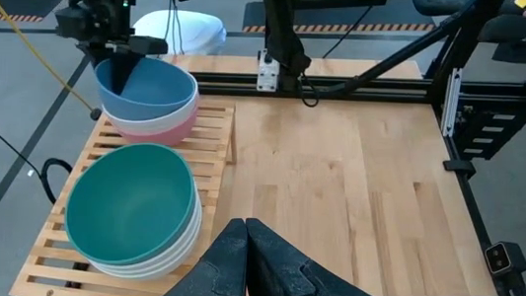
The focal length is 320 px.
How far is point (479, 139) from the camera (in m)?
0.86
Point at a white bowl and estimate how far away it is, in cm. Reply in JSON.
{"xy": [146, 127], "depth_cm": 46.6}
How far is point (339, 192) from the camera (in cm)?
66.8
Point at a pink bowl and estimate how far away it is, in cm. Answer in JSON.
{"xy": [182, 132], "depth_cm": 52.1}
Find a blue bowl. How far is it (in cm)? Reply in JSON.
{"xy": [157, 92], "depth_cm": 55.0}
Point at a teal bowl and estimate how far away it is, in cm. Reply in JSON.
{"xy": [131, 202], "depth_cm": 41.1}
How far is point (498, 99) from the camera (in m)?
0.77
